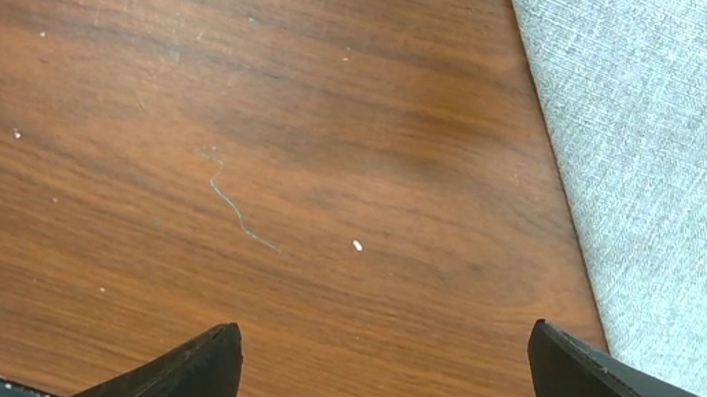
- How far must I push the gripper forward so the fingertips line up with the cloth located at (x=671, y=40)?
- 3.7 in
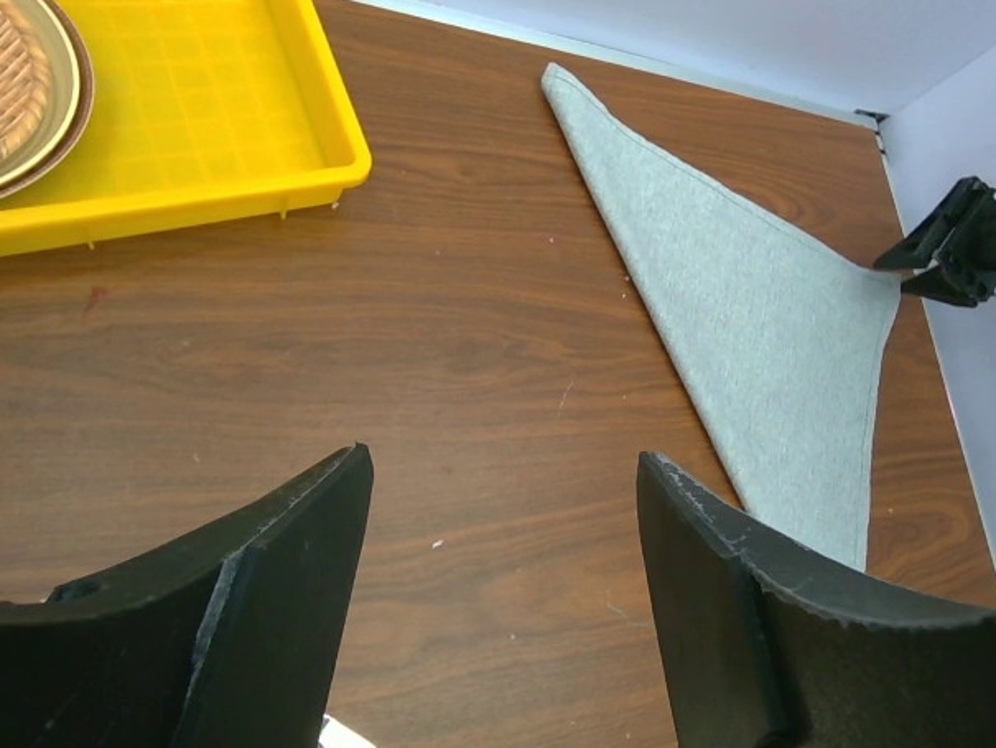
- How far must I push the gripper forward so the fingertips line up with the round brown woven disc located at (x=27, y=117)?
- 11.5 in
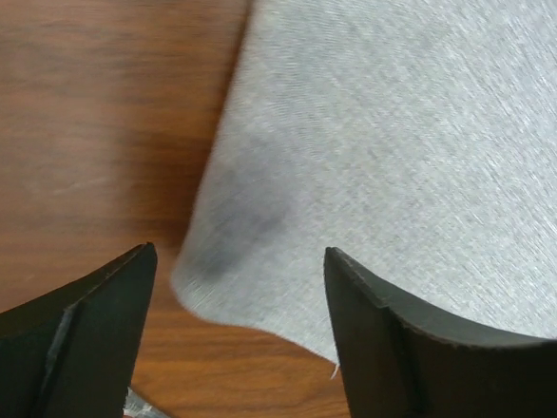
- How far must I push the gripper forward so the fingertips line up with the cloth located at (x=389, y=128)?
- 2.1 in
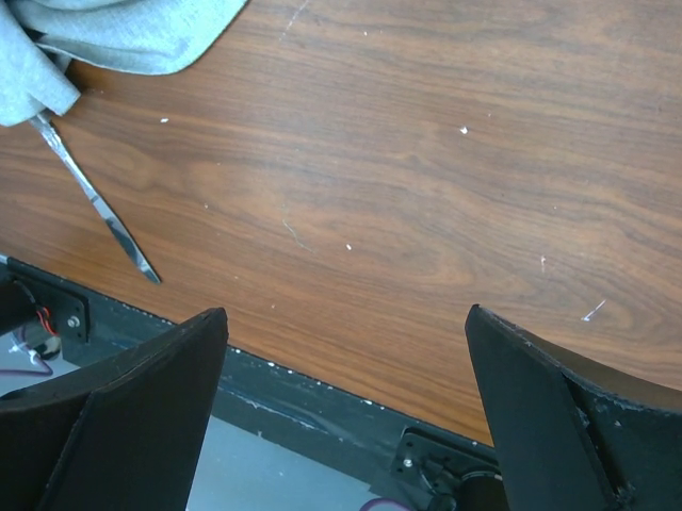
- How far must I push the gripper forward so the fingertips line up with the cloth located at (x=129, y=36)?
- 11.9 in
